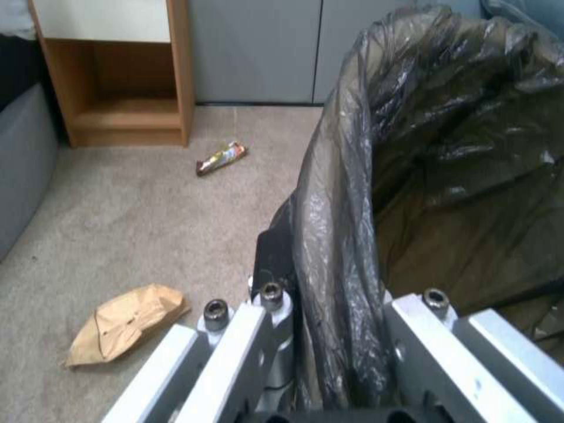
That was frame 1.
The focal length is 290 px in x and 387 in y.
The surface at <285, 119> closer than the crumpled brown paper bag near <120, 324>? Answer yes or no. no
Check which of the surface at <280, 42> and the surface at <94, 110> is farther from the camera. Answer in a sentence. That's the surface at <280, 42>.
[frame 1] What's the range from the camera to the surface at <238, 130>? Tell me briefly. Roughly 112.6 centimeters from the viewpoint.
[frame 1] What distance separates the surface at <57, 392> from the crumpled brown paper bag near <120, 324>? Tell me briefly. About 12.5 centimeters, straight-line.
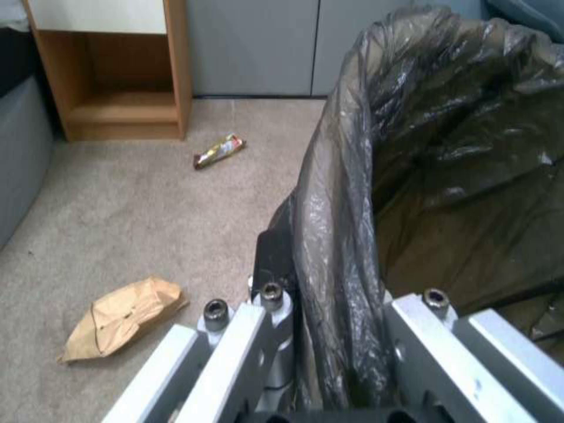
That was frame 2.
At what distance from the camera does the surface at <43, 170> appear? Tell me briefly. Around 79.1 centimeters.
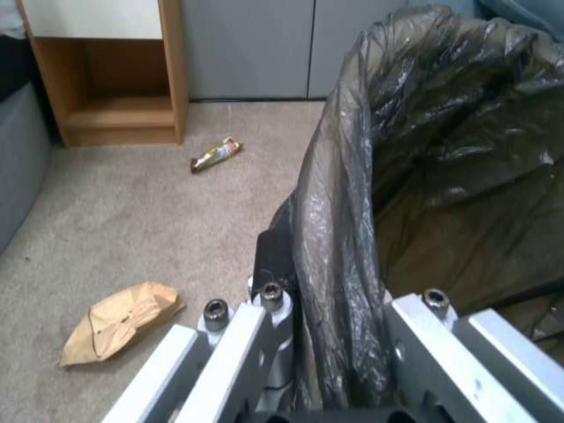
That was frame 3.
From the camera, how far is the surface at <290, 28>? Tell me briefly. 116.1 centimeters from the camera.
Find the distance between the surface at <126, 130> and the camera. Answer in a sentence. The depth is 97.7 centimeters.
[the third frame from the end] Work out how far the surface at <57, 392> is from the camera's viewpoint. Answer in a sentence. It's about 48.5 centimeters away.
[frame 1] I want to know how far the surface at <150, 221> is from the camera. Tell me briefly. Somewhere near 75.6 centimeters.
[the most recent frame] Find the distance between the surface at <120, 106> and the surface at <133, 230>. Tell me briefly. Somewhere around 49.8 centimeters.
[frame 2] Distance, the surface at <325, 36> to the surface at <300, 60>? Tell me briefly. Approximately 12.3 centimeters.
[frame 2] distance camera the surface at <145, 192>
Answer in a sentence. Its depth is about 80.3 centimeters.
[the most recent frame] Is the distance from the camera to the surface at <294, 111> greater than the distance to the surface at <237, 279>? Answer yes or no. yes
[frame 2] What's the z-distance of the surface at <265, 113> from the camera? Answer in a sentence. It's 118.7 centimeters away.
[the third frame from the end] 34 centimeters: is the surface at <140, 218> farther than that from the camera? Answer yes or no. yes
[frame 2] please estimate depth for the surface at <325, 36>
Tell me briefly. Estimated at 119.0 centimeters.
